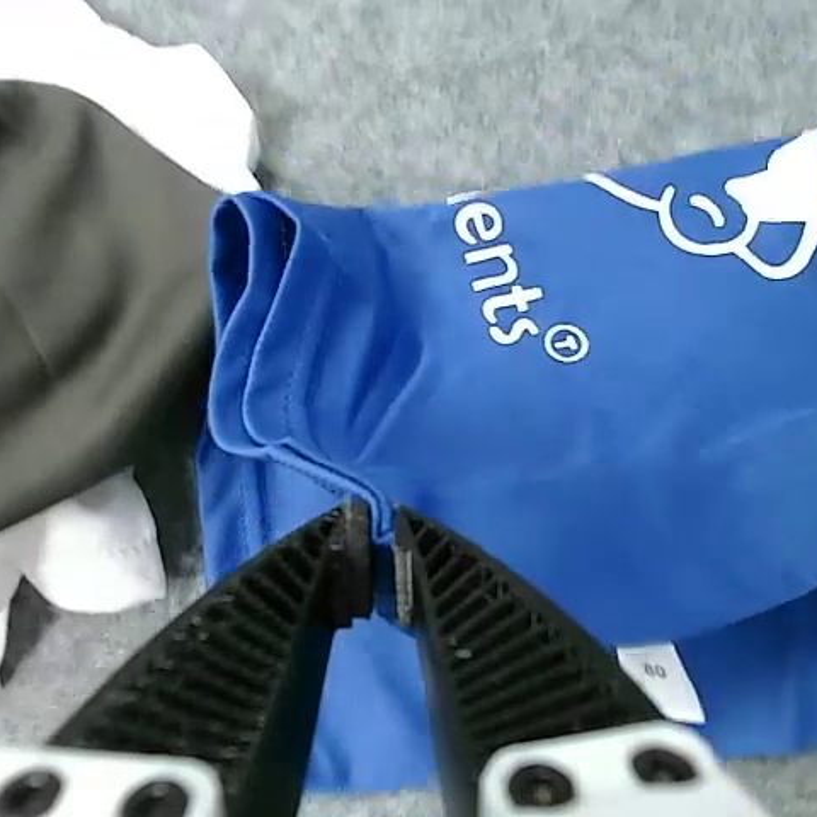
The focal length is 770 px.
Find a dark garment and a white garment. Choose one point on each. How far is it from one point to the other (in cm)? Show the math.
Dark garment: at (46, 302), depth ≈ 22.6 cm
White garment: at (89, 552), depth ≈ 23.3 cm
Gap in the image plane ≈ 7.5 cm
Depth gap = 23.3 - 22.6 = 0.7 cm
Distance = √(gap in the image plane² + depth gap²) = √(7.5² + 0.7²) = 7.5 cm
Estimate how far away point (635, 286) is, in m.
0.213
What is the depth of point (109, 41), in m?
0.274
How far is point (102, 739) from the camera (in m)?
0.080
